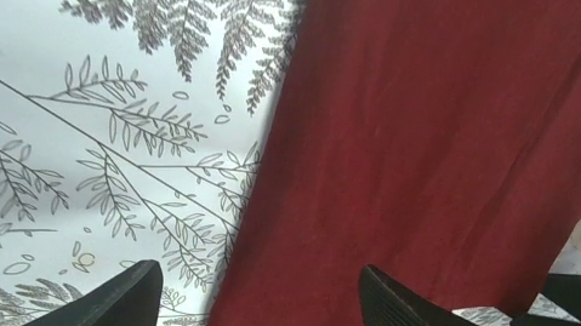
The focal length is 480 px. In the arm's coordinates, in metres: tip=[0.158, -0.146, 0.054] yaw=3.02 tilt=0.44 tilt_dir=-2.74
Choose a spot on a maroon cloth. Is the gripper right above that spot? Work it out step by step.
Maroon cloth: pixel (470, 89)
Going straight down, the gripper lands at: (215, 198)
Gap right in the image ≈ 0.107 m
Gap up in the image ≈ 0.029 m
Image right, in the arm's axes = (cos(yaw), sin(yaw)) = (cos(3.02), sin(3.02)) = (-0.993, 0.121)
Image up, in the arm's axes = (-sin(yaw), cos(yaw)) = (-0.121, -0.993)
Move = gap right × image right + gap up × image up = 0.107 × (-0.993, 0.121) + 0.029 × (-0.121, -0.993) = (-0.110, -0.016) m
Goal = tip + move = (0.158, -0.146) + (-0.110, -0.016) = (0.048, -0.162) m
Distance to move = √((-0.110)² + (-0.016)²) = 0.111 m
Lined up (within 0.02 m)? 0.111 ≥ 0.02, so no
